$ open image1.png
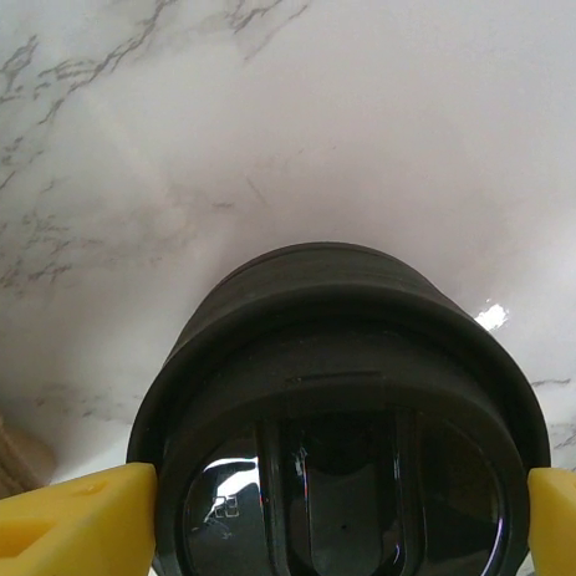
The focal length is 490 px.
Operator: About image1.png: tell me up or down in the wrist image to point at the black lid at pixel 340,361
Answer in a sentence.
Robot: That's a move up.
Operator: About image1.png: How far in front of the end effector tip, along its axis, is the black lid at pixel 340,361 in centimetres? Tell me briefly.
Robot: Estimated 0.6 cm.
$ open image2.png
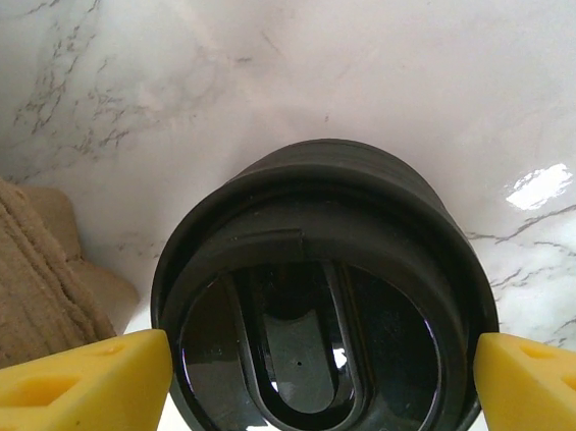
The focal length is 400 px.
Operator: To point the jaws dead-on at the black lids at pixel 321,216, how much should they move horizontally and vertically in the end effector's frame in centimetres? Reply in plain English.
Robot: Needs 0.0 cm to the left and 3.0 cm up to point at the black lids at pixel 321,216.
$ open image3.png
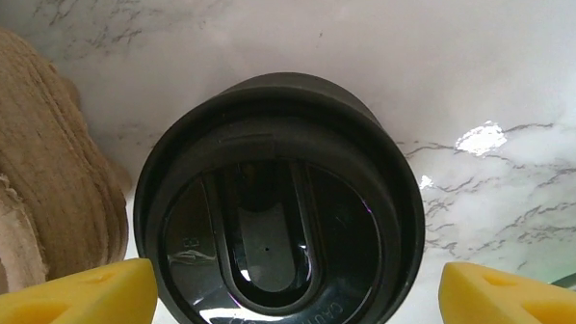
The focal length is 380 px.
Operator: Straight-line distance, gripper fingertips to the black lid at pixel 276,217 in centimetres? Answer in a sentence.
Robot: That's about 1.7 cm.
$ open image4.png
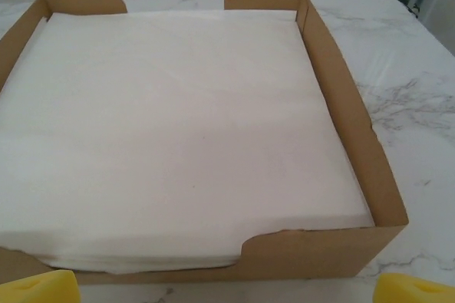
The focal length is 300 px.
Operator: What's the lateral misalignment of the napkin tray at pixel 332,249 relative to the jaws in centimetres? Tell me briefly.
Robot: 4.4 cm to the right.
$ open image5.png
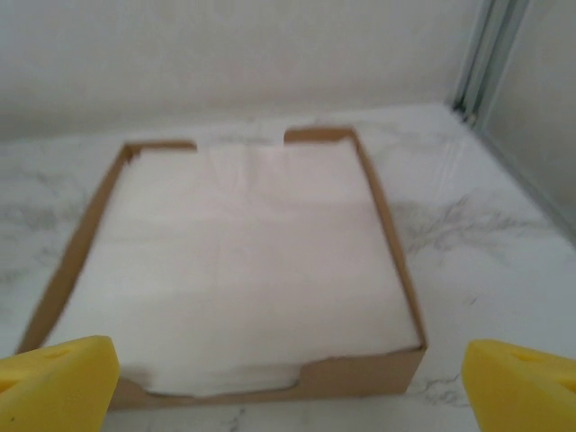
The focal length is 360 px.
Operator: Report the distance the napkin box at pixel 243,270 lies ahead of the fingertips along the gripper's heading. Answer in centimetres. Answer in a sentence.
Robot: That'd be 12.2 cm.
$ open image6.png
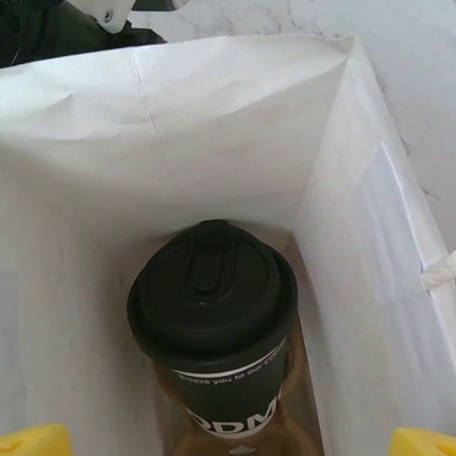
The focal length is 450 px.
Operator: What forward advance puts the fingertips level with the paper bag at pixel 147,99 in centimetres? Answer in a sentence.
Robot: The paper bag at pixel 147,99 is 6.7 cm ahead.
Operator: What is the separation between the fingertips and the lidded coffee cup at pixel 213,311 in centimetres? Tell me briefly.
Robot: Approximately 12.5 cm.
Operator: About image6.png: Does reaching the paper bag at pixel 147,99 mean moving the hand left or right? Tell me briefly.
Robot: The paper bag at pixel 147,99? left.
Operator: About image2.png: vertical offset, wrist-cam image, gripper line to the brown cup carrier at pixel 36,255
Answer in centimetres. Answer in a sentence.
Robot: Nudge it 1.1 cm up.
